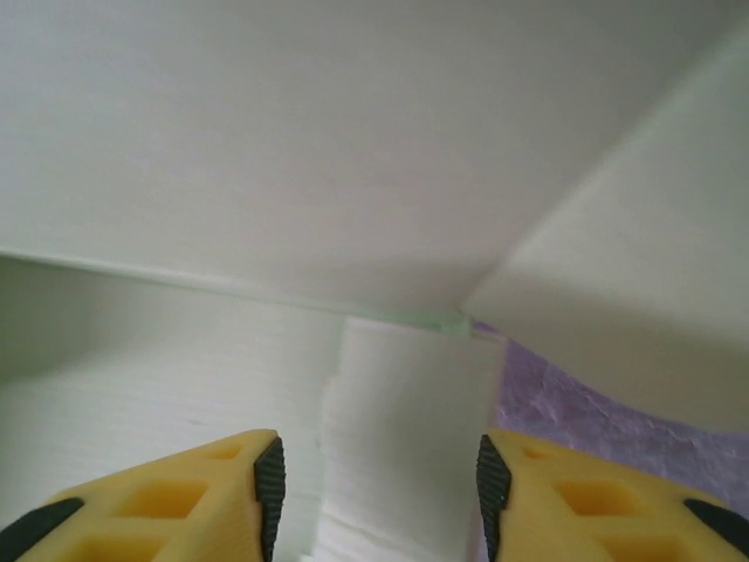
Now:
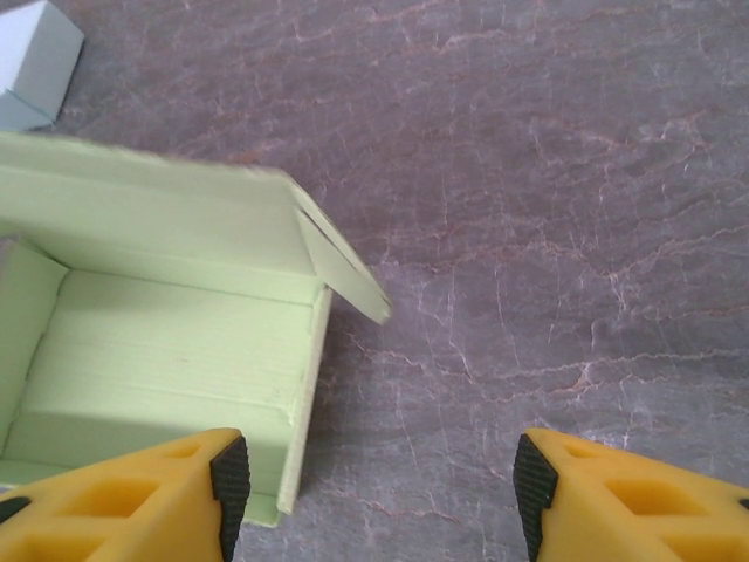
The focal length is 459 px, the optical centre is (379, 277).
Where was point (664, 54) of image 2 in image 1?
out of view
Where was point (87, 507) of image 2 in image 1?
on the gripper
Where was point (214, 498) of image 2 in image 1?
on the gripper
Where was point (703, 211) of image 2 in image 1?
out of view
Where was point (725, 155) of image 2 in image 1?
out of view
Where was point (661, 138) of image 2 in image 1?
out of view
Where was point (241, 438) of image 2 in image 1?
on the gripper
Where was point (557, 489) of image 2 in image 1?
on the gripper
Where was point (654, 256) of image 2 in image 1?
out of view
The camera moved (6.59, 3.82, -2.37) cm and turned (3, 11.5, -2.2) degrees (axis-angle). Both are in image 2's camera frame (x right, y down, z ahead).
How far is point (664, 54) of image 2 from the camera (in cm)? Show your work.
Same point in image 1: out of view, so can't triangulate
Depth by eye ≈ 24.2 cm
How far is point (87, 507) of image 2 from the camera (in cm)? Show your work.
Same point in image 1: it moves with the camera, so can't triangulate
Depth by eye ≈ 6.7 cm
